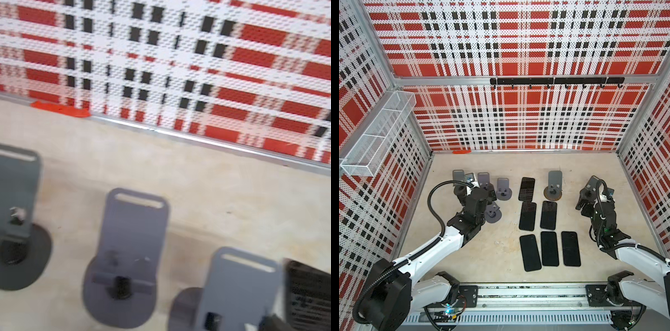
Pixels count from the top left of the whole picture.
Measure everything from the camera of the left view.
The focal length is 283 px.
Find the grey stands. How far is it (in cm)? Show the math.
Pixel: (133, 236)
Edges: (96, 253), (158, 266)
Apparent span = sqrt((158 - 96)**2 + (266 - 253)**2) = 63 px
Actual span ~ 5.9 cm
Depth = focal length * actual span / apparent span = 283 * 5.9 / 63 = 26.5 cm
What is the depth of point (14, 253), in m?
0.32
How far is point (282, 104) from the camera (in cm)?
50.4
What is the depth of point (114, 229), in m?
0.26
